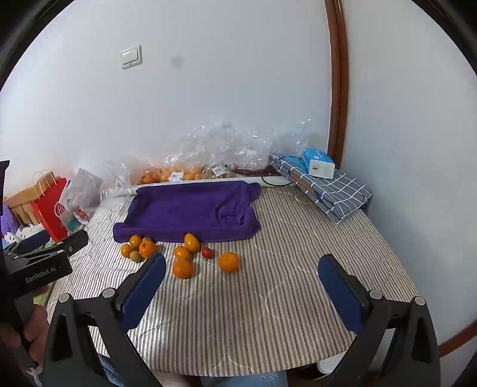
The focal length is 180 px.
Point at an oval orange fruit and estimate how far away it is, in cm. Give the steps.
Pixel: (229, 262)
Opposite edges: (218, 262), (239, 262)
Span in pixels = 239 - 218 = 21 px
True span ~ 3.9 cm
Distance from the camera = focal length * true span / span in pixels = 180 * 3.9 / 21 = 33.4 cm
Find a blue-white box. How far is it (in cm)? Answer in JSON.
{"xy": [320, 165], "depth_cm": 53.8}
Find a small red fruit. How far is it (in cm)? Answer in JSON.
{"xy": [207, 253], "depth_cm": 36.3}
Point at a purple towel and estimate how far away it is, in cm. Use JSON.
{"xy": [216, 211], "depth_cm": 48.3}
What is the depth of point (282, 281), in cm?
31.8
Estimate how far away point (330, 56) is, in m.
0.50
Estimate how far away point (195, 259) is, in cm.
37.1
